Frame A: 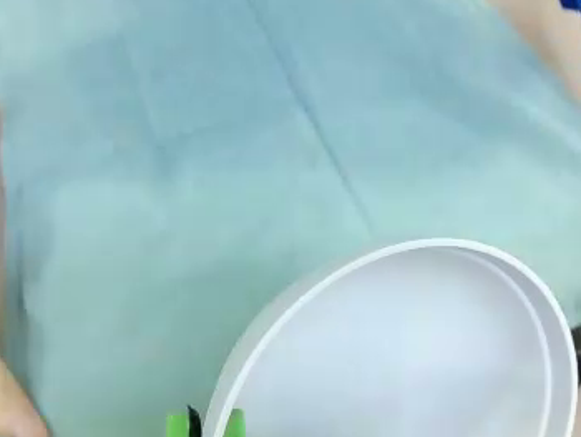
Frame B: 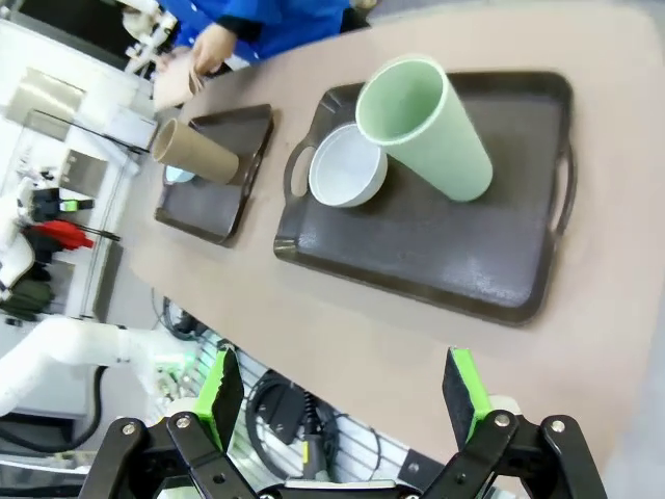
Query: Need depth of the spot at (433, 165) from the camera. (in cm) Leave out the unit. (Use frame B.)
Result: 32.1
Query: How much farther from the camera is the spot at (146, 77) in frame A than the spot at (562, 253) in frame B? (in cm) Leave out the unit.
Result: 7.6
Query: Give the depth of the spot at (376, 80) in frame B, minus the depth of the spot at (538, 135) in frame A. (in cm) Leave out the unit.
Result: -10.0
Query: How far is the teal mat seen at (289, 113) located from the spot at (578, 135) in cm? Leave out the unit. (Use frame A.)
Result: 21.7
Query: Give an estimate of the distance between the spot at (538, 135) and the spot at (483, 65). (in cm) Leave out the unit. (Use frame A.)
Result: 7.5
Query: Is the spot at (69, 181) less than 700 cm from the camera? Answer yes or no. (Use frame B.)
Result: yes
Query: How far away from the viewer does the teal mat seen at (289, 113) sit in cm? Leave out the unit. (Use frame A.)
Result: 41.7
